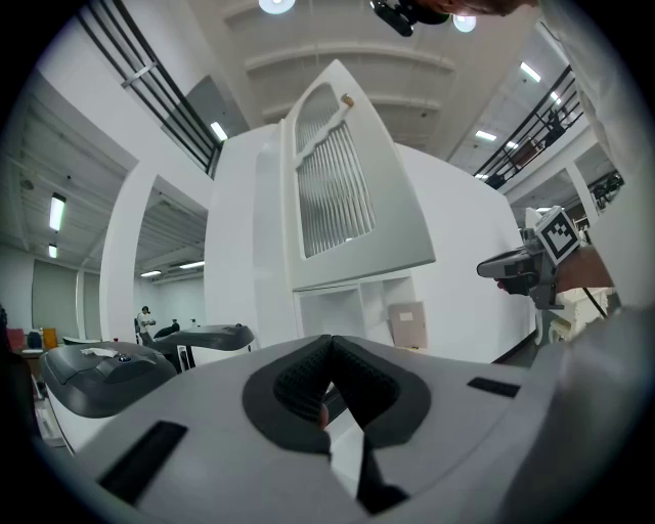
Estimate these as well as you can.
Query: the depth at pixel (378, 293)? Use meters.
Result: It's roughly 1.238 meters from the lens.
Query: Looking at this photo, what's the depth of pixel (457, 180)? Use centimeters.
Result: Roughly 143.7 centimeters.
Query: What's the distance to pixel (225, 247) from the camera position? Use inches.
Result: It's 56.6 inches away.
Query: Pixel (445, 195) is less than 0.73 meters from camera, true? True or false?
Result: false
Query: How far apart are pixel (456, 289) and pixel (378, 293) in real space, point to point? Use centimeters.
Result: It's about 72.5 centimeters.
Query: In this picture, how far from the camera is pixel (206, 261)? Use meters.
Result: Estimated at 1.445 meters.
